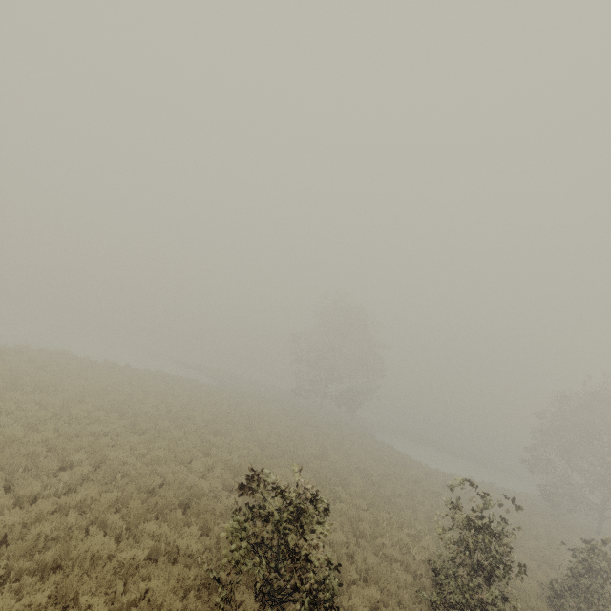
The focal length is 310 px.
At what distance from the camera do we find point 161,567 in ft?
22.7

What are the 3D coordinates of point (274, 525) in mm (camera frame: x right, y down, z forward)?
(-683, 4845, 6727)

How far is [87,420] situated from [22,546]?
836 centimetres

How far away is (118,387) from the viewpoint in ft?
68.5

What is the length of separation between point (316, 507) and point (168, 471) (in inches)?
289

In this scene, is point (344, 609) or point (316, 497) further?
point (344, 609)

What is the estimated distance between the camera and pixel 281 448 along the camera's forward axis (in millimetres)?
20078

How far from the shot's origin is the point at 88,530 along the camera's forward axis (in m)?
7.93

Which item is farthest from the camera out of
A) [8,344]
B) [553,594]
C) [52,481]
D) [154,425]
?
[8,344]

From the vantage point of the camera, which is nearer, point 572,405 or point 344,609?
point 344,609

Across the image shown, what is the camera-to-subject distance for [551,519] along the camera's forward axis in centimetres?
2859

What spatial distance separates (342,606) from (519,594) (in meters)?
8.16

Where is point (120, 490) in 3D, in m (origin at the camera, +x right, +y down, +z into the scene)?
(-6.01, 6.01, 9.95)

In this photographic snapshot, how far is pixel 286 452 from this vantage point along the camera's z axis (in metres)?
19.6

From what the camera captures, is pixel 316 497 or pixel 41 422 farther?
pixel 41 422

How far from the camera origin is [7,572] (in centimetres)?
598

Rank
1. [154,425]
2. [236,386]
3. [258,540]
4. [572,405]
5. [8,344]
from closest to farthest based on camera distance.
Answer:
[258,540] → [154,425] → [8,344] → [572,405] → [236,386]

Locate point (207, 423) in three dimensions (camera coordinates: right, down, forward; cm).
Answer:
(-637, 767, 1988)

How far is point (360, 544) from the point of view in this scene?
1161 cm
